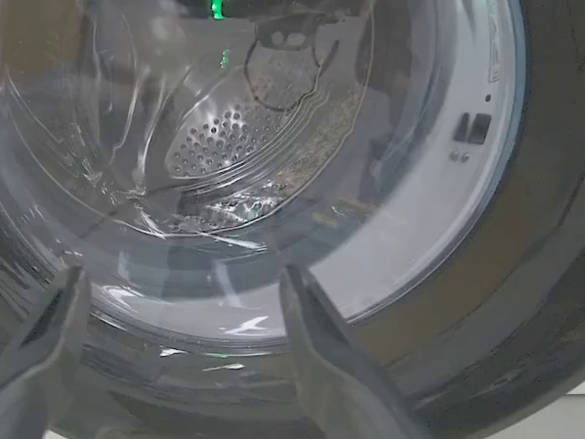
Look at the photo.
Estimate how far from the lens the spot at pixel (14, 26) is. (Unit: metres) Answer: 0.278 m
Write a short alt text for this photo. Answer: Two grey gripper fingers in front of the round glass door of a front-loading laundry machine.
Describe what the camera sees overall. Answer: The view is a close-up of a round, see-through appliance door with a wide dark rim. Behind the clear glass is a shiny metal drum with small holes, and reflections cover parts of the glass. Two grey gripper fingers reach in from the bottom of the picture.
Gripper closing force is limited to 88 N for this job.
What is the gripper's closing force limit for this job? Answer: 88 N
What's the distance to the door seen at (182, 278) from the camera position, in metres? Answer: 0.384 m
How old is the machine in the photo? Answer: The photo can't show its age.
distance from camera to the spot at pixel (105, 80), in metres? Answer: 0.325 m
